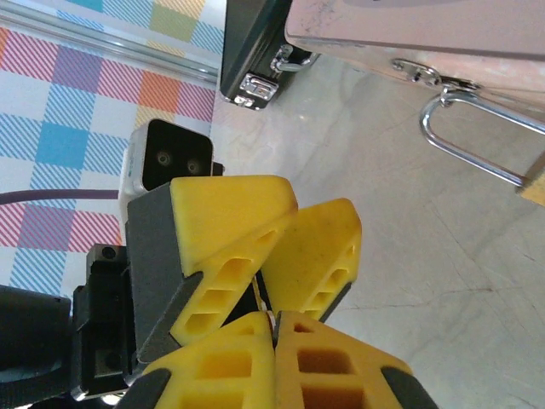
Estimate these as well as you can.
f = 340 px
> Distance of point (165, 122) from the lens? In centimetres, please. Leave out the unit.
17.8
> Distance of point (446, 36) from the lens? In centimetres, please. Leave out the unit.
9.8
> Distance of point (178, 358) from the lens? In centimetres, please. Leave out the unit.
6.7
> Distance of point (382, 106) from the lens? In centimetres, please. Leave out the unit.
24.6
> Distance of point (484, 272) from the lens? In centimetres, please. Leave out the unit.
16.2
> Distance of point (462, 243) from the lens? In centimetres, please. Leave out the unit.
17.4
